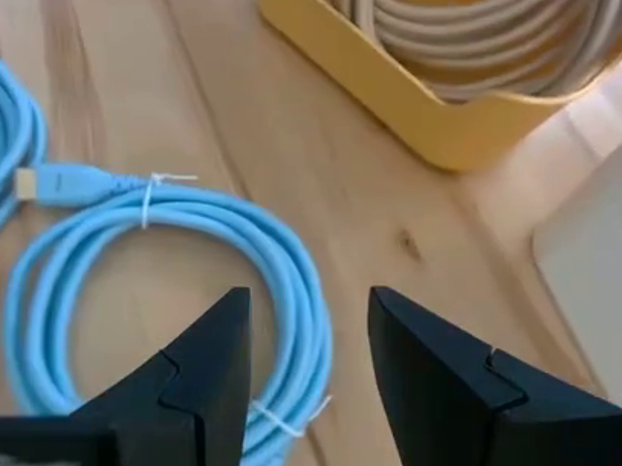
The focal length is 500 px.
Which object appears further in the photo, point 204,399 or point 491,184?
point 491,184

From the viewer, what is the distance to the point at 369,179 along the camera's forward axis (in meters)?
0.271

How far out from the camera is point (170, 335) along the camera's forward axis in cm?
21.3

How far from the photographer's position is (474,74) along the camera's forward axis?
26.3 centimetres

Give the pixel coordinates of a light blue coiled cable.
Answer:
[176, 263]

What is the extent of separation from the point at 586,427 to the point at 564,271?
215mm

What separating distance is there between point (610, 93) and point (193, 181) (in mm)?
280

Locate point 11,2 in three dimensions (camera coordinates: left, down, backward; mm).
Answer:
(176, -136, -276)

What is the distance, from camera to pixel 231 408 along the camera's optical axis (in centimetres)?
7.7

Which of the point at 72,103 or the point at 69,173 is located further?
the point at 72,103

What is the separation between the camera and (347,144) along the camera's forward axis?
0.912 feet

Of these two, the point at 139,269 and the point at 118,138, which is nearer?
the point at 139,269

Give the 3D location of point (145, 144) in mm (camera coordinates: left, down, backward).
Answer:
(86, -46, -253)

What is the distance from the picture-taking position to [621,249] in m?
0.213

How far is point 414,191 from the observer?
273 mm

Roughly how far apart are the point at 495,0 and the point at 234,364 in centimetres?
23.8

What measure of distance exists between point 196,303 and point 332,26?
0.513 feet

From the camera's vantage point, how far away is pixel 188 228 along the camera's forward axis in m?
0.236
